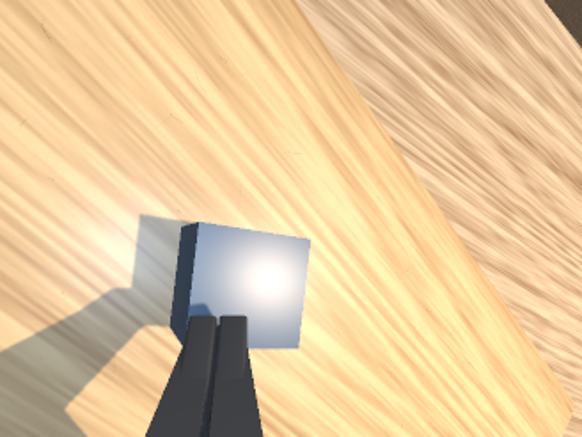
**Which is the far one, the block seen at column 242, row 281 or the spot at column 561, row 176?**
spot at column 561, row 176

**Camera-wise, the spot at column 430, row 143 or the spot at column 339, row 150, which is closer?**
spot at column 339, row 150

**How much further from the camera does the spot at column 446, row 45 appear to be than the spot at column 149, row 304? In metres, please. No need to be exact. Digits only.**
0.10

